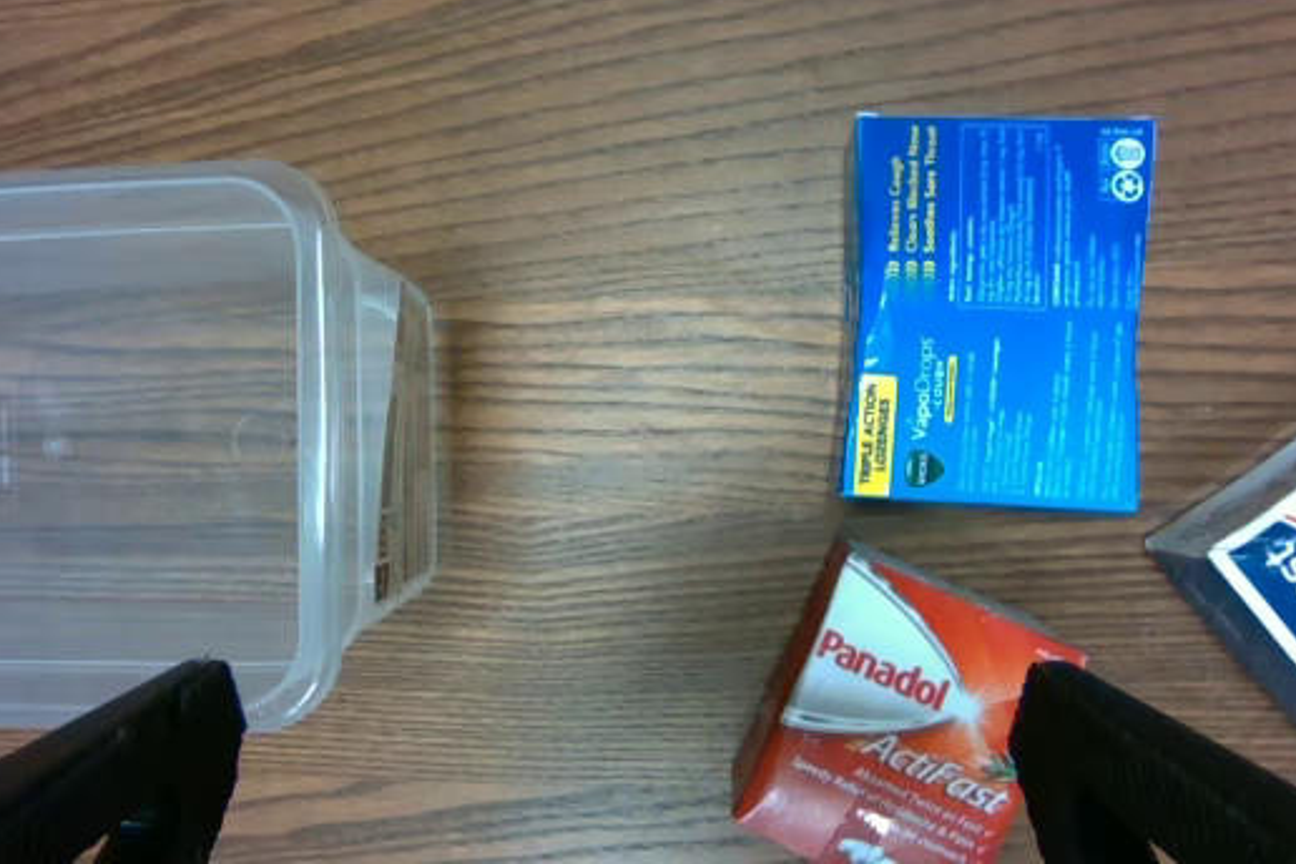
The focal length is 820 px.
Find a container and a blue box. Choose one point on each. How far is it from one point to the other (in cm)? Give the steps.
Container: at (129, 445), depth: about 30.2 cm
Blue box: at (1000, 227), depth: about 23.0 cm
Gap in the image plane: about 29.8 cm
Depth gap = 30.2 - 23.0 = 7.2 cm
Total distance = sqrt(gap in the image plane^2 + depth gap^2) = sqrt(29.8^2 + 7.2^2) = 30.7 cm
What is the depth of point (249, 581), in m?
0.29
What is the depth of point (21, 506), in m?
0.31
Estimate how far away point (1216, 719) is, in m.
0.24
